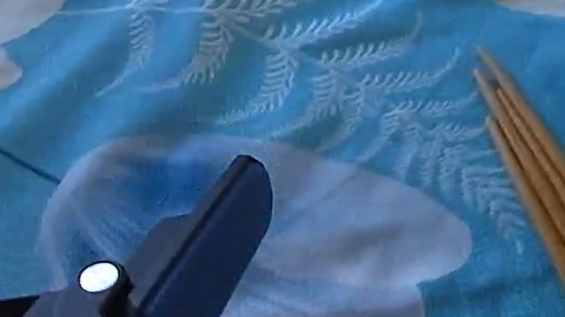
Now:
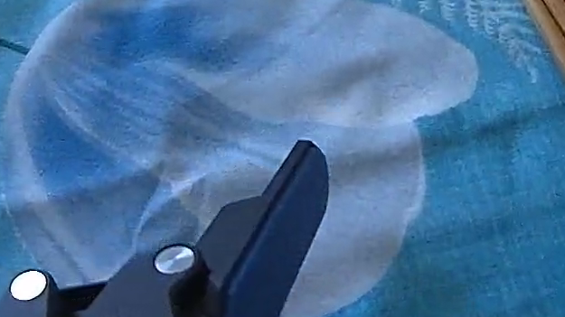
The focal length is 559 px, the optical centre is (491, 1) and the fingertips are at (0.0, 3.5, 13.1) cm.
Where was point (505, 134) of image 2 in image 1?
[494, 297]
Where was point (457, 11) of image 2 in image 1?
[454, 186]
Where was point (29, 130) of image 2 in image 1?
[64, 258]
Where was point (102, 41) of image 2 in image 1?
[132, 187]
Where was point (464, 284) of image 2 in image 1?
out of view
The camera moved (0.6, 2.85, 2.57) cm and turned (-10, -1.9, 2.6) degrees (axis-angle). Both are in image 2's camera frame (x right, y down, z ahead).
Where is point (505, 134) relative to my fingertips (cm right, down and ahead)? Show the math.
Match in image 1: (494, 297)
Lens distortion: too large to triangulate
Depth by eye ≈ 14.4 cm
Right of the camera = (x - centre x) × depth / focal length = (505 - 491) × 14.4 / 559 = 0.4 cm
Down from the camera = (y - centre y) × depth / focal length = (134 - 1) × 14.4 / 559 = 3.4 cm
Offset = (right, down, depth) - fingertips = (0.4, 3.4, 14.4) - (0.0, 3.5, 13.1) = (0.4, -0.1, 1.3) cm
Between the fingers? maybe
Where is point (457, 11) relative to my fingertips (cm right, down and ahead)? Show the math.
Match in image 1: (454, 186)
Lens distortion: too large to triangulate
Depth by eye ≈ 16.9 cm
Right of the camera = (x - centre x) × depth / focal length = (457 - 491) × 16.9 / 559 = -1.0 cm
Down from the camera = (y - centre y) × depth / focal length = (11 - 1) × 16.9 / 559 = 0.3 cm
Offset = (right, down, depth) - fingertips = (-1.0, 0.3, 16.9) - (0.0, 3.5, 13.1) = (-1.0, -3.2, 3.8) cm
Between the fingers? no
